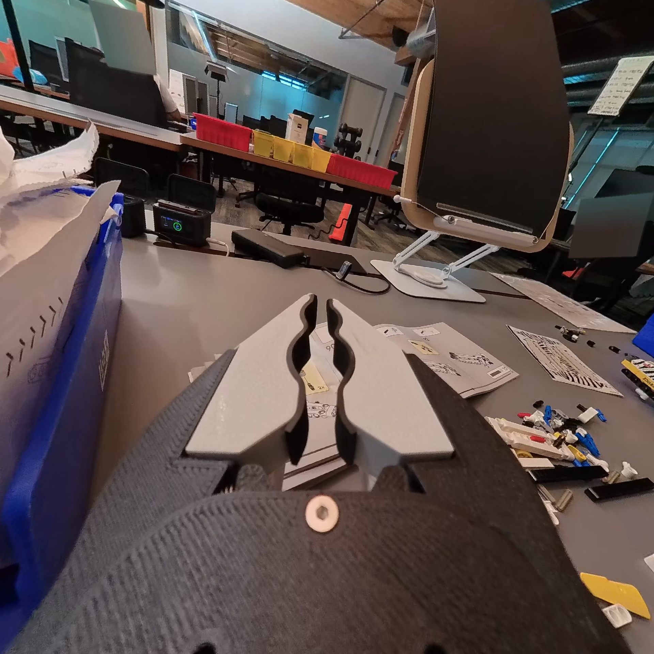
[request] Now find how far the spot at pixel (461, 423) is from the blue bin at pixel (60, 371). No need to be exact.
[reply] 125 millimetres
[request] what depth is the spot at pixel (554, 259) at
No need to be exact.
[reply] 2103 millimetres
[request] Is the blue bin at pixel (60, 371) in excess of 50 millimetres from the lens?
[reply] Yes
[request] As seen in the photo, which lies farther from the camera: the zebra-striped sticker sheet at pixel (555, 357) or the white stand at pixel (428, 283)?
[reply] The white stand
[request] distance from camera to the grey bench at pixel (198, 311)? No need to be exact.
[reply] 305 millimetres
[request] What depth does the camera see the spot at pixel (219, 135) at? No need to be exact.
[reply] 1385 millimetres
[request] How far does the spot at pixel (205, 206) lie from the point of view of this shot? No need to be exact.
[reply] 463 millimetres
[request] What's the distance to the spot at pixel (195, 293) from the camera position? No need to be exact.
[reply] 333 millimetres
